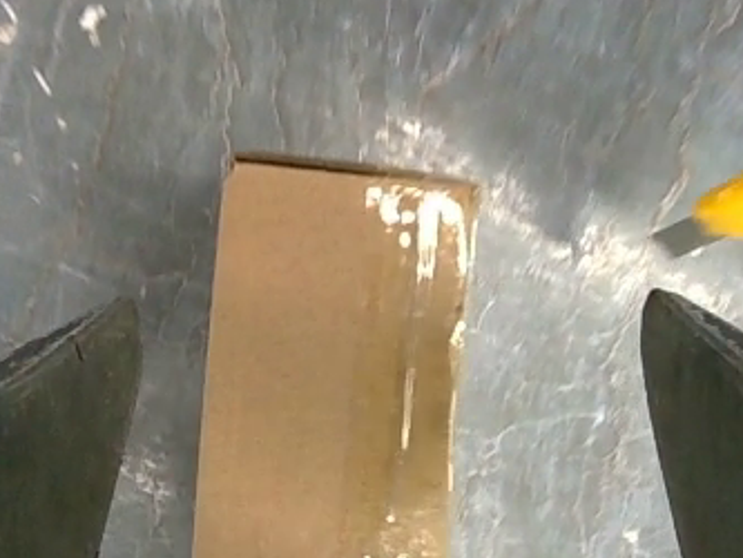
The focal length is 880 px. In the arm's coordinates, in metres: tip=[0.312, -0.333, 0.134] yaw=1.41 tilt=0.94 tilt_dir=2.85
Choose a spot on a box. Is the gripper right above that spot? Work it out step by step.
Box: at (320, 451)
Spot straight below the gripper: (368, 313)
Error right in the image ≈ -0.009 m
Error up in the image ≈ -0.027 m
Image right, in the arm's axes = (cos(yaw), sin(yaw)) = (cos(1.41), sin(1.41)) = (0.160, 0.987)
Image up, in the arm's axes = (-sin(yaw), cos(yaw)) = (-0.987, 0.160)
Move = error right × image right + error up × image up = -0.009 × (0.160, 0.987) + (-0.027) × (-0.987, 0.160) = (0.025, -0.013) m
Goal = tip + move = (0.312, -0.333) + (0.025, -0.013) = (0.337, -0.346) m
Length of the move = √(0.025² + (-0.013)²) = 0.028 m
Lined up (within 0.02 m)? 0.028 ≥ 0.02, so no
